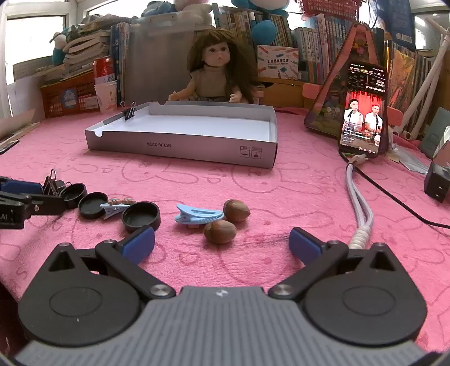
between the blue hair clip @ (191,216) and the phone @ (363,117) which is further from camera phone
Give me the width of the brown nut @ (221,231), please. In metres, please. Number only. 0.02
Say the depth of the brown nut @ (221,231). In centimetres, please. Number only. 15
